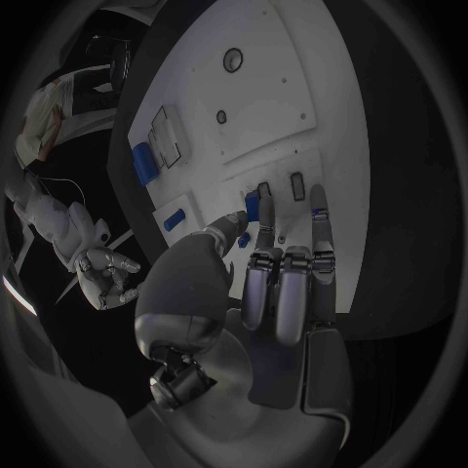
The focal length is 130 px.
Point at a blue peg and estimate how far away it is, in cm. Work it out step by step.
Position in the image: (174, 219)
Edges: (165, 228), (183, 212)
Apparent size = √((183 - 165)² + (228 - 212)²) = 24 px
Actual size ≈ 3.9 cm
Distance from the camera = focal length · actual size / apparent size = 130 · 3.9 / 24 = 21.1 cm
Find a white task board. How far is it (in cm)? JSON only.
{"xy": [264, 97], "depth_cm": 9.6}
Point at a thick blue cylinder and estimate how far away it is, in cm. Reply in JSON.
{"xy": [144, 162], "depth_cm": 19.4}
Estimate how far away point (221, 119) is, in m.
0.124
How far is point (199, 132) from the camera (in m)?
0.151
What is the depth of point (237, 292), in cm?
28.1
